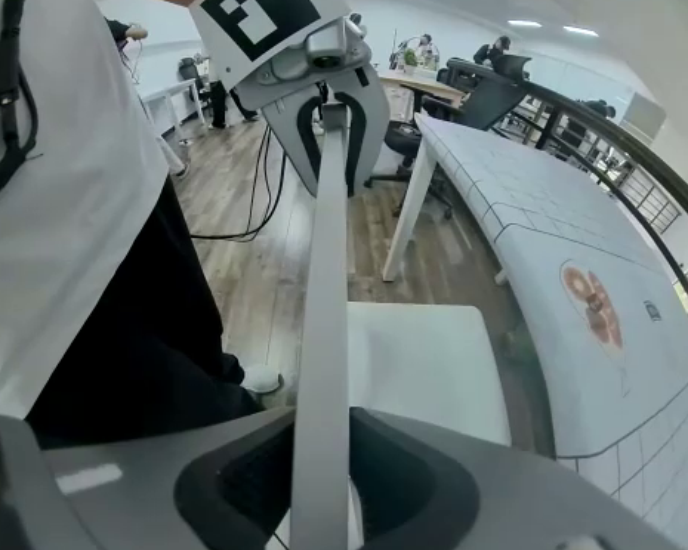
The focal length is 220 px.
**Question:** Of the point at 293,132 and the point at 305,445, which is a longer way from the camera?
**Answer:** The point at 293,132

**Question:** How far is the point at 412,300 beyond the point at 502,260 as seen from the camera?
**Answer:** 807mm

**Question:** How far is the point at 315,352 from me, looking through this camera?
**Answer:** 91mm

